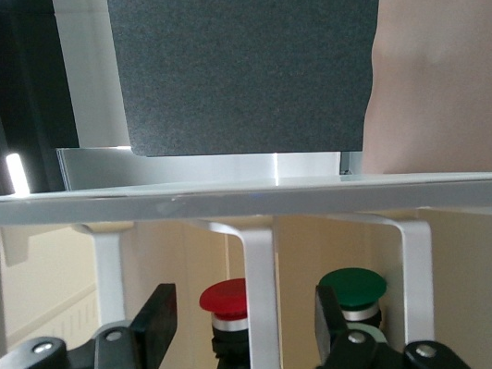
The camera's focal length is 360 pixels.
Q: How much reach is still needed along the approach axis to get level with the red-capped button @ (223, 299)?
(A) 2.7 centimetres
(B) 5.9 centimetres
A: (A)
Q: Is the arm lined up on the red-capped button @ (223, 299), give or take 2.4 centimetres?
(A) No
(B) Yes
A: (B)
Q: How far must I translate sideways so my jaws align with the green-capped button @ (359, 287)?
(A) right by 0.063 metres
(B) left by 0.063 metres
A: (A)
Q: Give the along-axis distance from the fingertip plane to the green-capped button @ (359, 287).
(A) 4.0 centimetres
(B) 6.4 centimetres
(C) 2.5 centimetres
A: (A)
